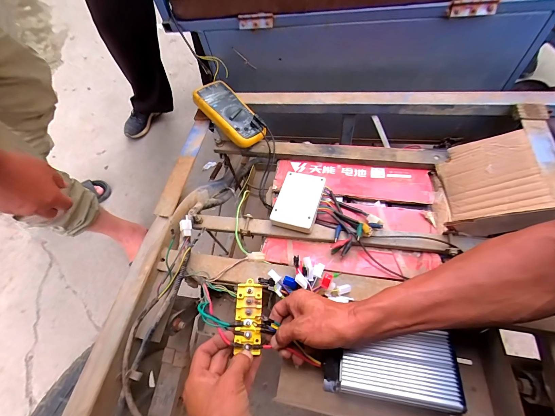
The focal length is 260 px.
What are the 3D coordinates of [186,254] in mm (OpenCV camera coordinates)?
(-152, 78, 441)

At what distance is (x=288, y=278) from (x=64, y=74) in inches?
68.11

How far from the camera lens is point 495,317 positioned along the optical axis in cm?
28.9

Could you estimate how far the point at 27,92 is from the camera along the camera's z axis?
24.48 inches

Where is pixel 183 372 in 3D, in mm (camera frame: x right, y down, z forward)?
(-187, 326, 524)

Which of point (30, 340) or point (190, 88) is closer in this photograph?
point (30, 340)

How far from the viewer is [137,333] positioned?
0.420m

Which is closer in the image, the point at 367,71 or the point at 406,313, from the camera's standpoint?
the point at 406,313

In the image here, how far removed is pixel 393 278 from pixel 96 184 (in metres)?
1.144

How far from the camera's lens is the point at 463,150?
0.497 m

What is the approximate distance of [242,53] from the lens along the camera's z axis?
2.002ft

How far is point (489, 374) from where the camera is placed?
37.0 cm

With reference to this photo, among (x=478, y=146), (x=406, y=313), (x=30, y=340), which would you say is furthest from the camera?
(x=30, y=340)

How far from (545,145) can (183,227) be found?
64.9 cm

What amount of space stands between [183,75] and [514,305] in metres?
1.592

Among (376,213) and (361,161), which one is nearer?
(376,213)

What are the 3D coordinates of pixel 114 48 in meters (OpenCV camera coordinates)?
(-0.561, -0.551, 0.914)

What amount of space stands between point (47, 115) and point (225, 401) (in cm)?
84.5

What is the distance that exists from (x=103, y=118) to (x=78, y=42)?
778mm

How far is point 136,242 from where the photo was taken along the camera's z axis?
2.908 feet

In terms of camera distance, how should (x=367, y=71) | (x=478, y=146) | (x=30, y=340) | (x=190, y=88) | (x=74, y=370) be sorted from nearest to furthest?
(x=74, y=370) < (x=478, y=146) < (x=367, y=71) < (x=30, y=340) < (x=190, y=88)

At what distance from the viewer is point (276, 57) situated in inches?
24.24

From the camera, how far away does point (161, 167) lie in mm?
1180
